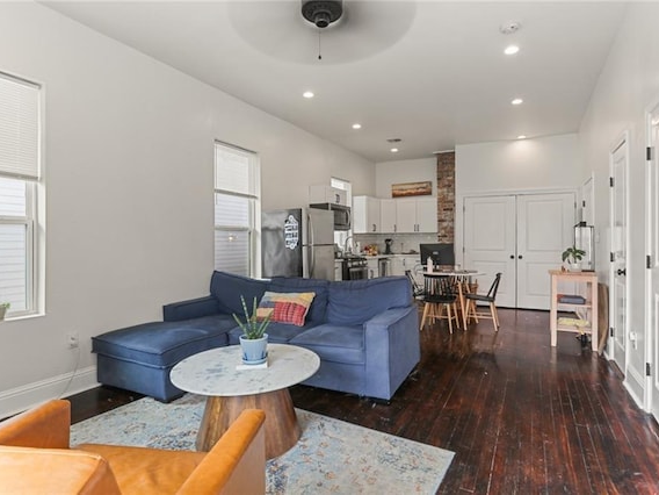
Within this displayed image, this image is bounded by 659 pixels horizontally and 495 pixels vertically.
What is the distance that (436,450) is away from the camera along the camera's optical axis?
7.46 feet

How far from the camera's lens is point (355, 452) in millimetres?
2259

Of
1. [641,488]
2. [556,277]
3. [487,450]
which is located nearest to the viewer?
[641,488]

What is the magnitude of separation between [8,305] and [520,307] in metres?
7.15

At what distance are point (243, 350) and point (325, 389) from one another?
1.10 m

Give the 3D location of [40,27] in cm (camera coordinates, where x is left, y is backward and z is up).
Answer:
(226, -302, 171)

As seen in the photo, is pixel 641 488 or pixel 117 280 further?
pixel 117 280

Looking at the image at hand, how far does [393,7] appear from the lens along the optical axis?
8.92 feet

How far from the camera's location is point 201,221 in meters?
4.48

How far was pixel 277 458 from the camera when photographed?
220 centimetres

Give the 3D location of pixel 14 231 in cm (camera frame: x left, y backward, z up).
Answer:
(241, -297, 12)

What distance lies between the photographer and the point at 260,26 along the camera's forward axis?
8.96 ft

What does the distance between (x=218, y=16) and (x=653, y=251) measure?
12.1ft

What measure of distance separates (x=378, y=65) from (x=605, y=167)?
2731mm

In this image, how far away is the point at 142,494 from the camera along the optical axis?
124cm

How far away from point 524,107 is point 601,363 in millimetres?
3387

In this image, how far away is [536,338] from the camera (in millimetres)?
4879

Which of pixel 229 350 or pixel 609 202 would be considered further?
pixel 609 202

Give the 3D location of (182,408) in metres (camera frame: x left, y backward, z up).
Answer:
(1.10, -2.89, -1.20)

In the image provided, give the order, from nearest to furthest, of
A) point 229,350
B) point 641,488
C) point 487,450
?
1. point 641,488
2. point 487,450
3. point 229,350

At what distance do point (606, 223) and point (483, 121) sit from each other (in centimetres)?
249

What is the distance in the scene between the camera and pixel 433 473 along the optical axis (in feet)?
6.70

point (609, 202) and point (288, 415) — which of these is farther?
point (609, 202)
